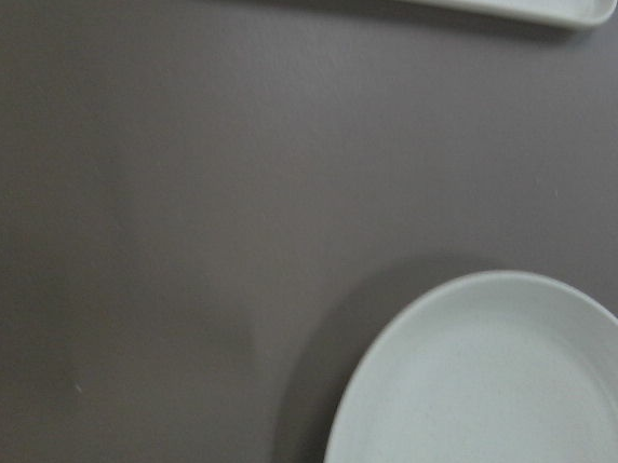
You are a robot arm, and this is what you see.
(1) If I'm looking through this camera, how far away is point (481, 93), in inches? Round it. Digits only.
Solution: 12
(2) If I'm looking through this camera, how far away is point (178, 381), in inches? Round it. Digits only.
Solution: 9
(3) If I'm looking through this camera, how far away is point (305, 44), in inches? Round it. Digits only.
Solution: 11
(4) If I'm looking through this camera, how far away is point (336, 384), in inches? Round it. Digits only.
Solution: 10
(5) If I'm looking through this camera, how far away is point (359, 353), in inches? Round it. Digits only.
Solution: 10
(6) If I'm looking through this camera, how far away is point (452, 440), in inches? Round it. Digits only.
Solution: 10
